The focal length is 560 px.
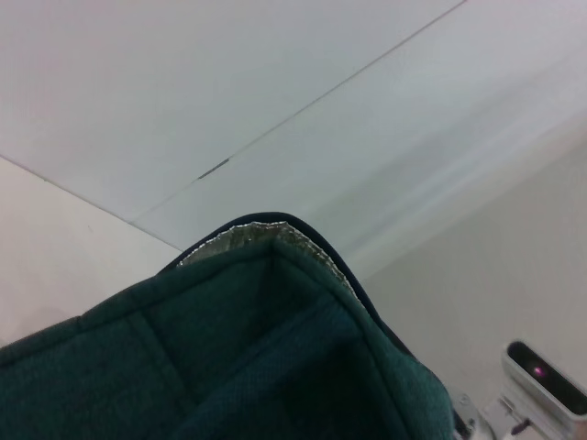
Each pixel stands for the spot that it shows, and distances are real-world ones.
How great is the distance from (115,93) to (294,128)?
26.7 cm

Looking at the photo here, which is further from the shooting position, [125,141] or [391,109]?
[391,109]

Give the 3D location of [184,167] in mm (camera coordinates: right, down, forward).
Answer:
(-120, -65, 651)

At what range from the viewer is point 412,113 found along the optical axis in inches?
33.52

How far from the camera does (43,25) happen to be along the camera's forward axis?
1.305 feet

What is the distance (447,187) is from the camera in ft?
4.300

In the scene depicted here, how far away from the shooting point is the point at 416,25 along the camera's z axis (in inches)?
25.47

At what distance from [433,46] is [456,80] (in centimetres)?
13.7

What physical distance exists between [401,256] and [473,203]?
26.9 cm

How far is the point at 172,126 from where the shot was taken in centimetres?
57.4

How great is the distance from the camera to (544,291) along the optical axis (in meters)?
1.706

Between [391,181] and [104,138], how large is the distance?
0.657 m

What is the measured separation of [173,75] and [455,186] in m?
0.974

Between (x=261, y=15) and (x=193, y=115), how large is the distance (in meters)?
0.129

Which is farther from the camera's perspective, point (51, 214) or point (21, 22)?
point (51, 214)

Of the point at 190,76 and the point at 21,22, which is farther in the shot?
the point at 190,76

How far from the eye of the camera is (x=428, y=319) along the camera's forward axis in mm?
1734

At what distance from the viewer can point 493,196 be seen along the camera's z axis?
1.702 m

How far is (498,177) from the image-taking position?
149.8 centimetres

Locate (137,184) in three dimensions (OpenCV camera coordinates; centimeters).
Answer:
(-17.0, -4.3, 63.3)

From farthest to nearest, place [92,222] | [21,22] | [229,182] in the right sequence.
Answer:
[229,182] > [92,222] > [21,22]

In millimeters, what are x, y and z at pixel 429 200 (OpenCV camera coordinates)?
(337, -54, 1331)

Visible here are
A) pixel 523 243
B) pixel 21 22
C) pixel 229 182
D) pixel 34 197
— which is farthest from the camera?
pixel 523 243
